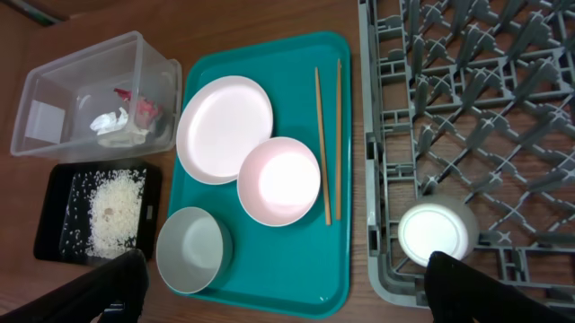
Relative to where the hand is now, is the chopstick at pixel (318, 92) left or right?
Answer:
Right.
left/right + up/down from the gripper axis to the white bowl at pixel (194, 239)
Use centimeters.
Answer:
14.7 centimeters left / 23.8 centimeters down.
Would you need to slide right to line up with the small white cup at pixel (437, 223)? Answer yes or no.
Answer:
Yes.
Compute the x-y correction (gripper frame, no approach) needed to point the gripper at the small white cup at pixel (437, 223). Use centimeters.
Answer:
13.1 centimeters right / 8.3 centimeters down.
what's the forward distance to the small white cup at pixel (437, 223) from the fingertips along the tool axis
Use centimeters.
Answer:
13.4 centimeters.
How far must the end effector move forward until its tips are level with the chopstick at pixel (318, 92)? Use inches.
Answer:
14.6 inches.
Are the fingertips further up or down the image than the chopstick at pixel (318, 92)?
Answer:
Down.
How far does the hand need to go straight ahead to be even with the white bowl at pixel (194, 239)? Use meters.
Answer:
0.300 meters.
